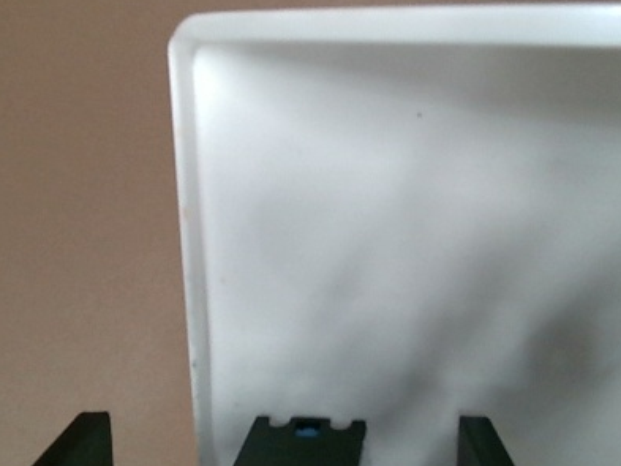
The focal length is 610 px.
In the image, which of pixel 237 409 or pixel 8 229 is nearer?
pixel 237 409

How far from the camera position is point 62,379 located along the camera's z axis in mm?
446

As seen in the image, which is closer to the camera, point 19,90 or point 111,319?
point 19,90

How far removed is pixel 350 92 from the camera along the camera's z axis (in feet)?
0.495

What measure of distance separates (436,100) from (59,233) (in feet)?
1.079

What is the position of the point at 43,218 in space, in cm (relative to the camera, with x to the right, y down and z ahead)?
(-17.5, -1.0, 40.7)

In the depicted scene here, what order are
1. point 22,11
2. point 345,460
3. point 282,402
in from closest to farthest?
point 345,460 < point 282,402 < point 22,11

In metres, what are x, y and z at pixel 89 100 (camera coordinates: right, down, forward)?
(-0.135, -0.081, 0.374)

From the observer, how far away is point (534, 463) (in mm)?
176

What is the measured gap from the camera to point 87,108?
37.6cm

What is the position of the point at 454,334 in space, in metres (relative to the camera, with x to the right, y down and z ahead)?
(0.040, 0.028, 0.170)

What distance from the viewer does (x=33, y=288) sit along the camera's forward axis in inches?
16.77

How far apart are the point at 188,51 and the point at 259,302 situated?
2.88 inches

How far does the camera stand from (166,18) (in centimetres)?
34.9

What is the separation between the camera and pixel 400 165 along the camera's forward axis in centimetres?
15.7

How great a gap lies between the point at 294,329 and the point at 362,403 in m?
0.030

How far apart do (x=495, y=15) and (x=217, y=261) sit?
4.04 inches

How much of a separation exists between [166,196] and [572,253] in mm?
281

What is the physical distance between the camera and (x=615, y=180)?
5.67 inches

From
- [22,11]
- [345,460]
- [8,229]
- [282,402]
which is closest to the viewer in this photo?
[345,460]

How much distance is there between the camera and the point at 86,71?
36.8 cm

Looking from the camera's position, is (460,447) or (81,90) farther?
(81,90)

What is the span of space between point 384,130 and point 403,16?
40mm
